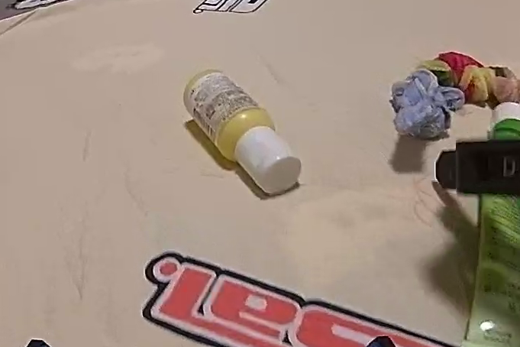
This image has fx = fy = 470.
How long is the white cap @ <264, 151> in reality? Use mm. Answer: About 34mm
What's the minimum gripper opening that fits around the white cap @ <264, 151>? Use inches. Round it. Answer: About 1in
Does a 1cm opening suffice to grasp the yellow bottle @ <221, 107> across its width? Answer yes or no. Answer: No
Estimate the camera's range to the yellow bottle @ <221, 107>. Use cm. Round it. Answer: About 23cm
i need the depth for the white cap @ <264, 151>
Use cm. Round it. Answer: About 21cm
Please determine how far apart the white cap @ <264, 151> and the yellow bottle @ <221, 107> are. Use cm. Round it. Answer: About 4cm
